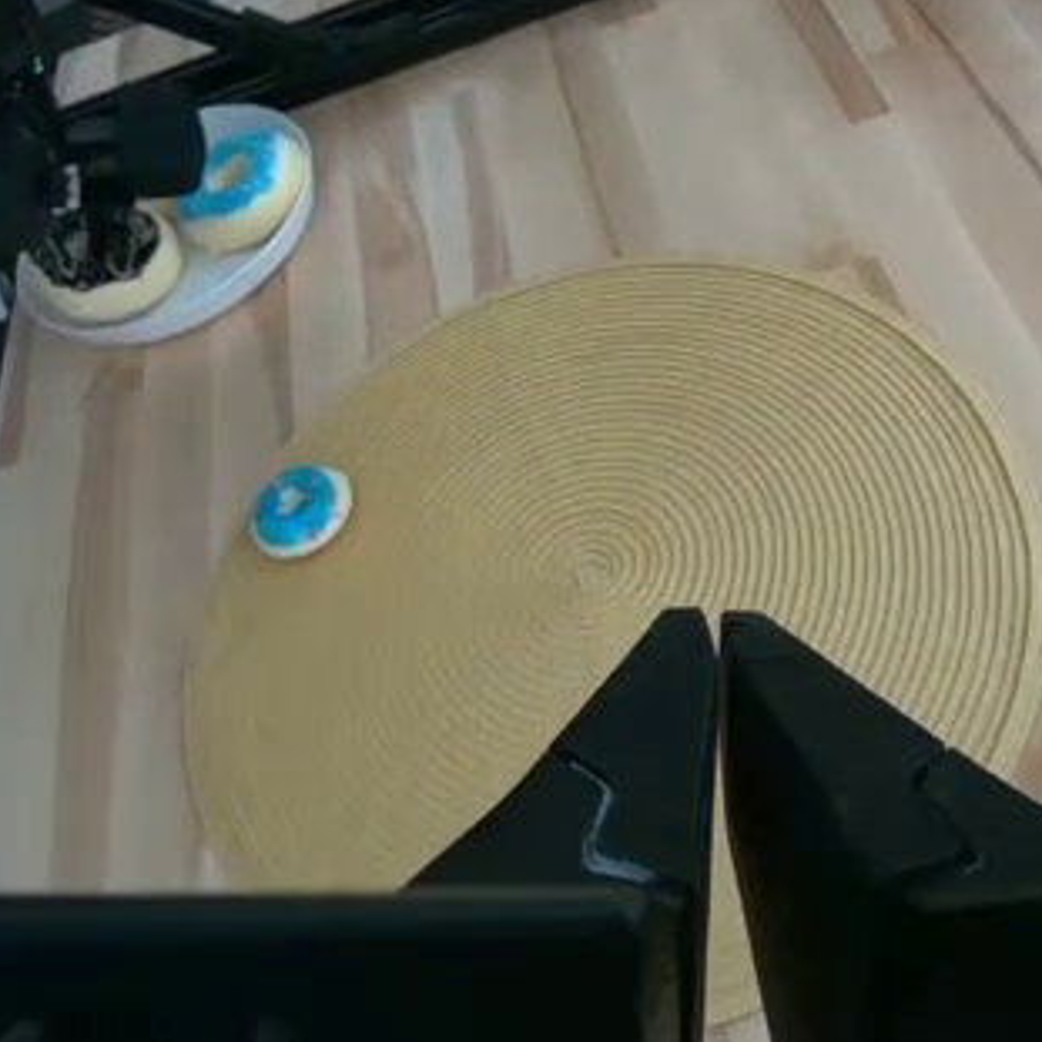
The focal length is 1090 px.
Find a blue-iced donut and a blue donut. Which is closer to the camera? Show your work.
Blue-iced donut: at (303, 507), depth ≈ 50.5 cm
Blue donut: at (256, 149), depth ≈ 64.7 cm
Depths: 50.5 < 64.7
Closer to the camera: blue-iced donut
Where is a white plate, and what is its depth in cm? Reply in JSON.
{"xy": [219, 283], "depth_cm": 62.5}
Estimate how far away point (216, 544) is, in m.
0.529
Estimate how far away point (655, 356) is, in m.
0.526
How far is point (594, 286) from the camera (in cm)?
56.3
